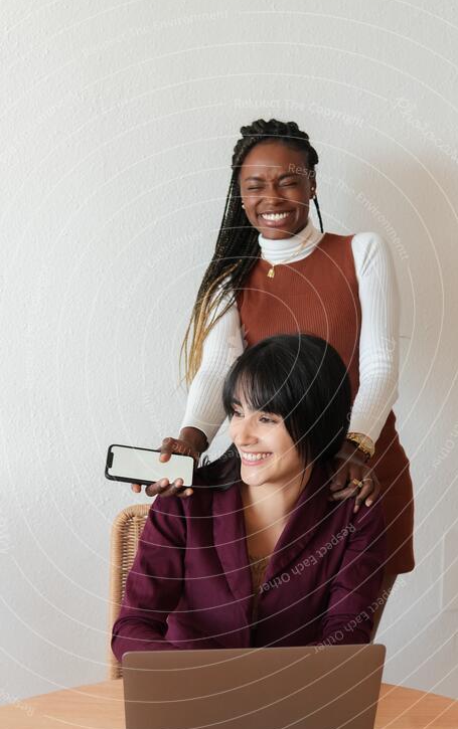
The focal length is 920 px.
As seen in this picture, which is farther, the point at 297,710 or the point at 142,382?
the point at 142,382

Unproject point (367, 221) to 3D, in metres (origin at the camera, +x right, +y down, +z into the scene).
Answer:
(0.27, -0.28, 1.78)

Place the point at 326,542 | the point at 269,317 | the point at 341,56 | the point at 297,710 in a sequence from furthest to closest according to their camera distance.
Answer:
1. the point at 341,56
2. the point at 269,317
3. the point at 326,542
4. the point at 297,710

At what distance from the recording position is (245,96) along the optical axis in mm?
1633

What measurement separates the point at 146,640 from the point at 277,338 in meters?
0.43

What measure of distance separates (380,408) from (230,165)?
1.81 feet

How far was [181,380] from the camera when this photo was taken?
1.65 meters

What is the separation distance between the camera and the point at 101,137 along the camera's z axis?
5.00ft

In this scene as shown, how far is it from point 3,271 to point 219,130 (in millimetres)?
454

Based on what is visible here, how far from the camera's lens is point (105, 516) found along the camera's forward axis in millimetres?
1663

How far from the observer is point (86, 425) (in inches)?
63.4

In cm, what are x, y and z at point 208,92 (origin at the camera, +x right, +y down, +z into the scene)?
(-3, -47, 161)

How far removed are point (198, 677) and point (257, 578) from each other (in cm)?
40

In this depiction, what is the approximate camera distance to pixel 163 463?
4.07 feet

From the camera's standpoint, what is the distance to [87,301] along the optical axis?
156cm

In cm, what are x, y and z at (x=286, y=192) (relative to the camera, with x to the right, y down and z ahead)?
(9, -26, 138)

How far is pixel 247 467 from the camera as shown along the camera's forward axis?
1.22 metres

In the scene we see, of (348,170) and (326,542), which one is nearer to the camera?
(326,542)

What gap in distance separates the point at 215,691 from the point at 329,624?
378 millimetres

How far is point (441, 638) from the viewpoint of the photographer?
2017 mm

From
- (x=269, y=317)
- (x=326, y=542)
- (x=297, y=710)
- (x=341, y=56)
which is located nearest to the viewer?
(x=297, y=710)

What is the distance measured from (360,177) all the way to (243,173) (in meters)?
0.41
